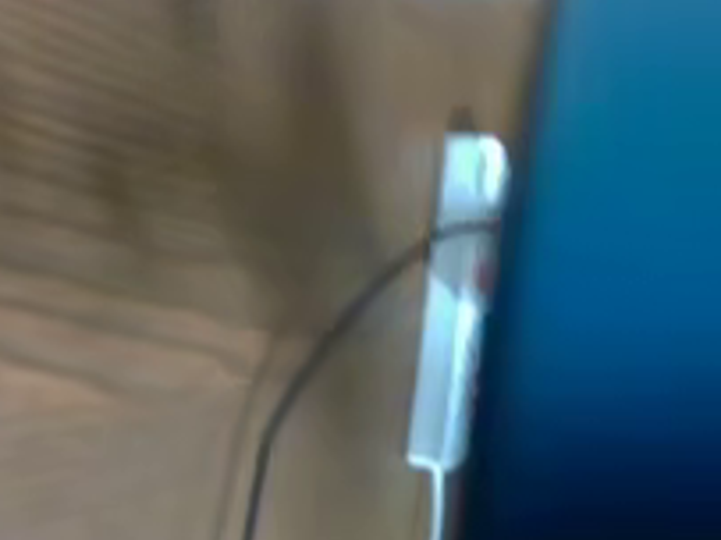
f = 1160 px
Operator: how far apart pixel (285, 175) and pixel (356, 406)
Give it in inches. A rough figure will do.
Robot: 6 in
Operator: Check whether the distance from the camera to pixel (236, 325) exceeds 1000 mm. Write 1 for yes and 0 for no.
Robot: 0
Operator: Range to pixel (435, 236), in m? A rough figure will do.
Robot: 0.71 m
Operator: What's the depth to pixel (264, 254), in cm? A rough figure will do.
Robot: 54 cm
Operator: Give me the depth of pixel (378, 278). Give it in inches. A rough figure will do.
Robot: 26 in
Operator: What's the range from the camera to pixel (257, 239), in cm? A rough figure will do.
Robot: 53 cm
